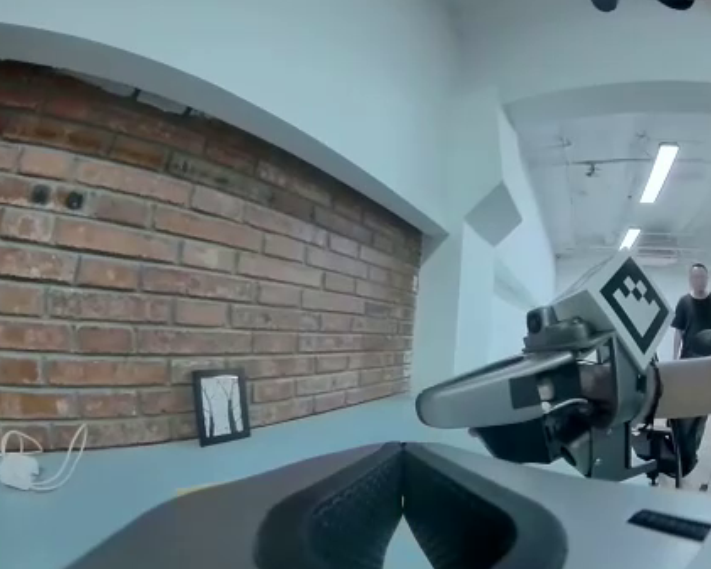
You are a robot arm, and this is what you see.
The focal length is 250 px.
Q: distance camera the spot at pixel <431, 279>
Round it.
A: 102 centimetres
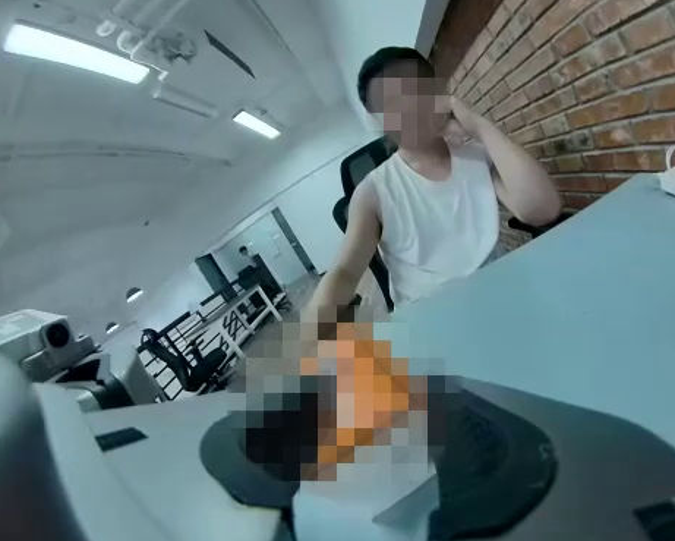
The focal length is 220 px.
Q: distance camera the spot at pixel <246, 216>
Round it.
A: 475 centimetres
